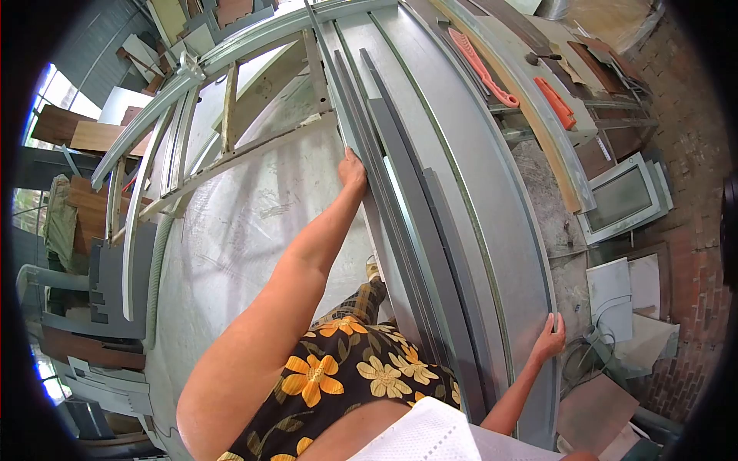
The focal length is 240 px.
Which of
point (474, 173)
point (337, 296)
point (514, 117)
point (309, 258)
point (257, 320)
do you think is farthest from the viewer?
point (337, 296)

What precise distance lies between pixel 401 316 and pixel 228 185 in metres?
1.482

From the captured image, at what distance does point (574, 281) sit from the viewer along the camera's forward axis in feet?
3.654

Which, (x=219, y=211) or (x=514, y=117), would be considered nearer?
(x=514, y=117)

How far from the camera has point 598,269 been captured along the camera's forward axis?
1036 mm

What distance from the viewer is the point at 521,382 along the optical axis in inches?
14.04

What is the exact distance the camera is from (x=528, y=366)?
368 millimetres

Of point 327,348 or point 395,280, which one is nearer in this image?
point 327,348

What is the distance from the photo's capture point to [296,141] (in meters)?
1.396

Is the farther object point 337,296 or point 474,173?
point 337,296

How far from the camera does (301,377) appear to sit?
0.173 metres

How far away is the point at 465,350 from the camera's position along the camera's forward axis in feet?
1.364

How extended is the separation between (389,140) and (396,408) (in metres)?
0.498

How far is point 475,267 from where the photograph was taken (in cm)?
47.8

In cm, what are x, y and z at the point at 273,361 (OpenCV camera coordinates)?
(-9.1, 11.5, 17.3)

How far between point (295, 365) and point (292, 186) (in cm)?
136.0

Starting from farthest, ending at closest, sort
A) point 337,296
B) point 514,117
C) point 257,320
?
point 337,296 → point 514,117 → point 257,320

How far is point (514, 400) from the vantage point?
0.341 m

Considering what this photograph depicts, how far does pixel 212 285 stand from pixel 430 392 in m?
1.564

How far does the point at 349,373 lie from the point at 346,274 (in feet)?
3.612

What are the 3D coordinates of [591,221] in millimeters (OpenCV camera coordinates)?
(1474, -68, 1125)

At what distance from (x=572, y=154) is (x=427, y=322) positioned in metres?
0.531

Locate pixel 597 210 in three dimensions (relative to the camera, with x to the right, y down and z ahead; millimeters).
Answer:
(1592, -151, 1151)
